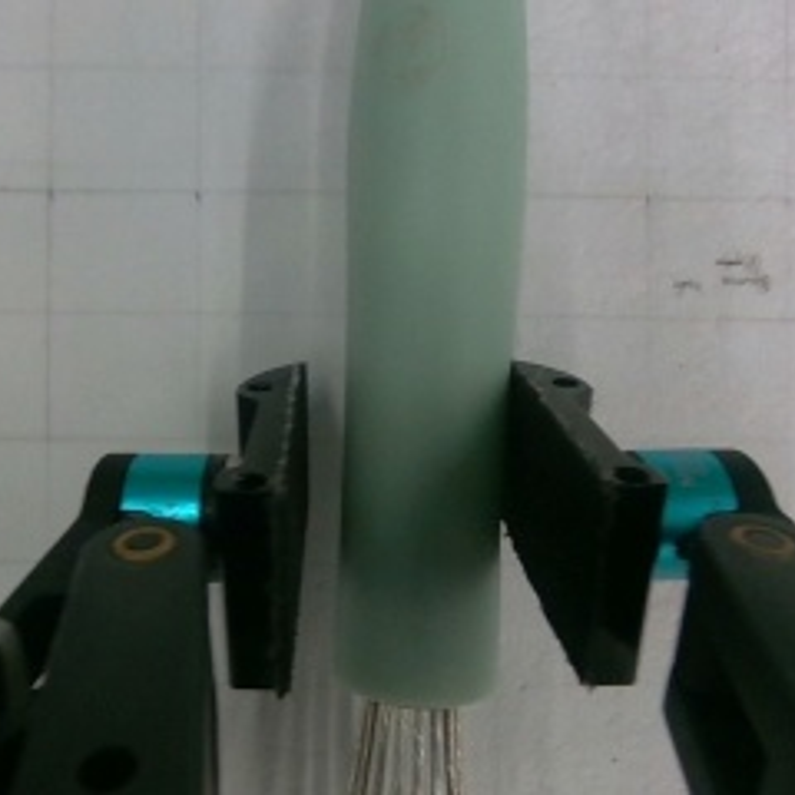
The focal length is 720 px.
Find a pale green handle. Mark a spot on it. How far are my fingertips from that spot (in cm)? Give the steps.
Where the fingertips would meet: at (387, 438), depth ≈ 11.2 cm
Pale green handle: at (442, 48), depth ≈ 8.2 cm
Forward = object depth − fingertip depth = 8.2 − 11.2 = -3.0 cm
Right of the fingertips ≈ 0.4 cm
Down from the fingertips ≈ -4.6 cm
Straight-line distance = √(forward² + right² + down²) = √((-3.0)² + 0.4² + (-4.6)²) = 5.5 cm
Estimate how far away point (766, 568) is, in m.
0.062
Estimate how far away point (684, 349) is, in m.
0.117
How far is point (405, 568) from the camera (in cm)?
8.5
